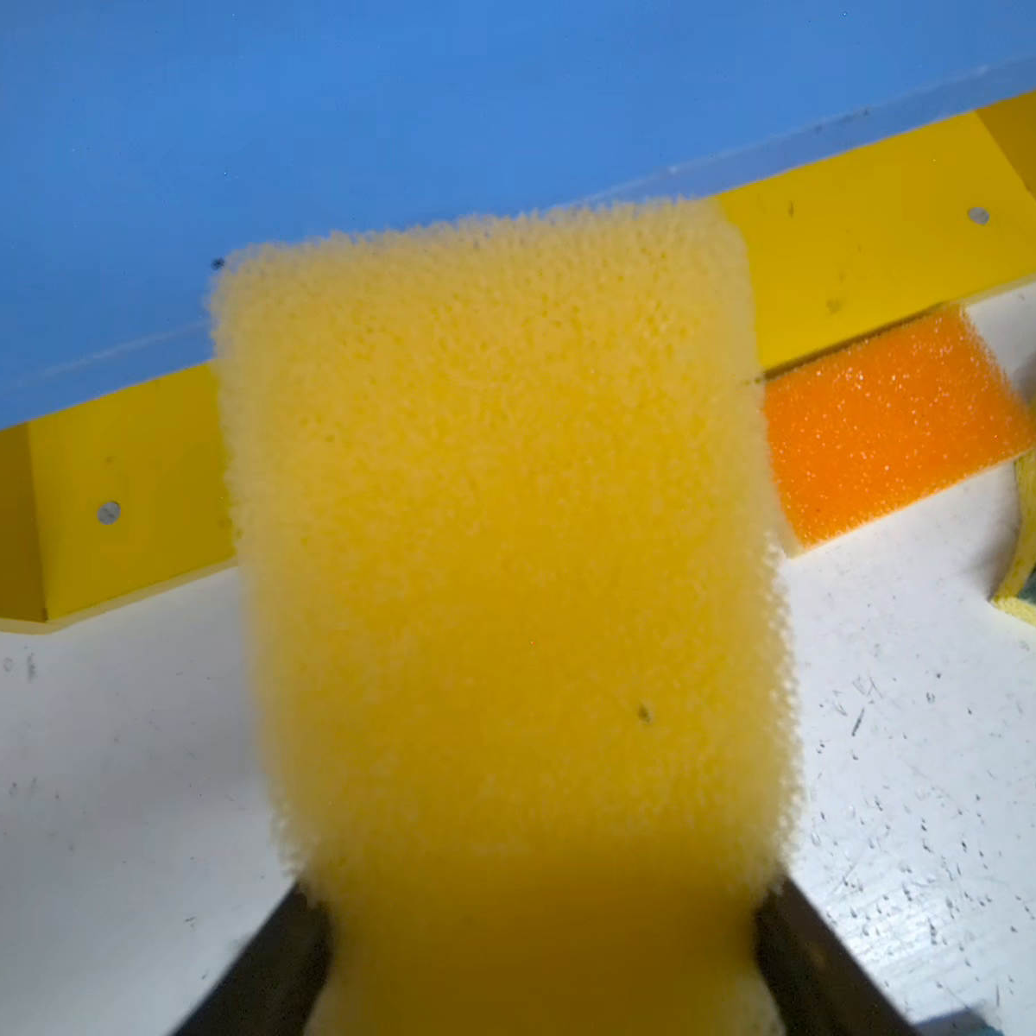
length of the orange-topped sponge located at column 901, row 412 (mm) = 111
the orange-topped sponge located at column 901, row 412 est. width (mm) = 68
